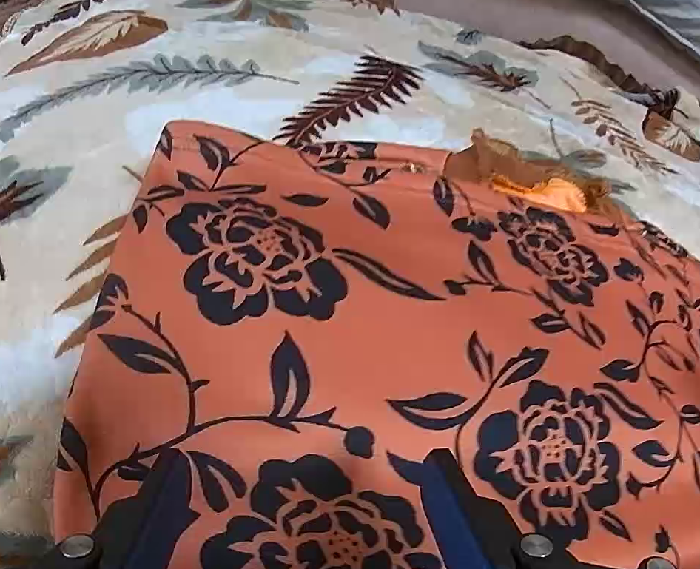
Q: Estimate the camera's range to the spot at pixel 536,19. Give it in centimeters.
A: approximately 53.6 cm
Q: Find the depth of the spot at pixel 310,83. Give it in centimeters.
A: approximately 36.1 cm
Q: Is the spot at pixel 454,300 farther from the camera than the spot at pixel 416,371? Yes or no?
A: yes
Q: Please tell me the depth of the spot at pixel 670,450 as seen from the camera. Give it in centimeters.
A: approximately 17.5 cm
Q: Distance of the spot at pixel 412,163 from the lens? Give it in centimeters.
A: approximately 28.4 cm
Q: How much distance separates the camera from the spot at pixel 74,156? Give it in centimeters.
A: approximately 24.8 cm
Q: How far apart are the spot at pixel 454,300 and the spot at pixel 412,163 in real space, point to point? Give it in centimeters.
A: approximately 11.7 cm
